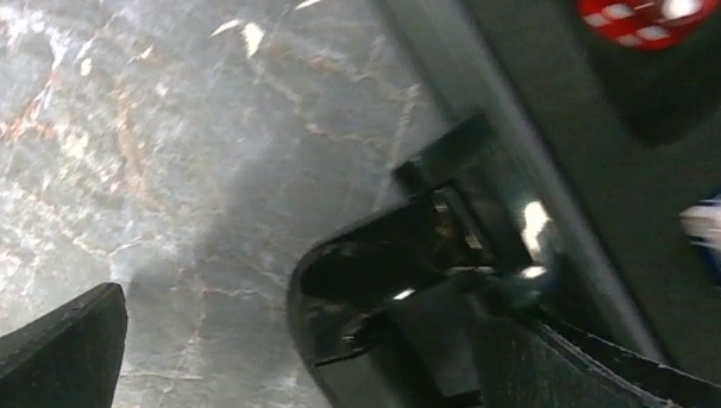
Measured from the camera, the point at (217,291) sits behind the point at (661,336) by 45 mm.
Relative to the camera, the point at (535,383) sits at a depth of 108 mm.
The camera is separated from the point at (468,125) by 110 mm.
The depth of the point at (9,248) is 148 mm.
